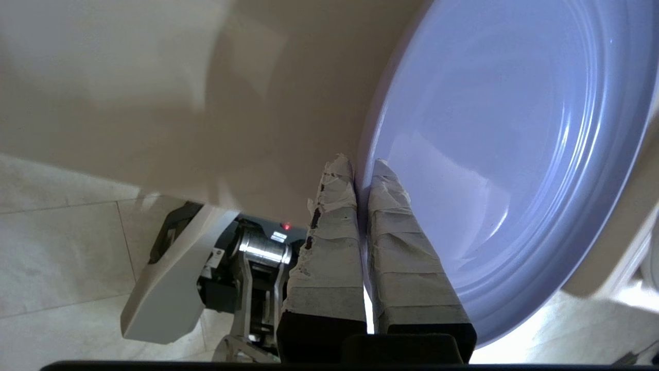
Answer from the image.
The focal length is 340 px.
Prompt: Report the point-to-point distance between the spot at [64, 242] and the spot at [105, 22]. (Unit: m) Digits only.
Response: 1.107

Prompt: Is the spot at [131, 348] further back in the scene than the spot at [434, 74]? Reply YES or NO.
Response: YES

Prompt: distance camera the spot at [167, 45]
(Unit: m) Digits only.
Response: 0.135

Prompt: What's the camera depth reading for the spot at [64, 242] (m)? Digits only.
Response: 0.963

Prompt: Find the distance between the spot at [607, 317] and the camera. (Unit: m) Digits only.
Response: 2.191

Prompt: Checking: how far is the spot at [434, 74] from the spot at [167, 45] (m)? Digits only.
Response: 0.114

Prompt: Looking at this photo, what's the depth of the spot at [105, 22] (m)? Digits only.
Response: 0.125

Prompt: the depth at the spot at [241, 255] (m)? Digits only.
Response: 0.947

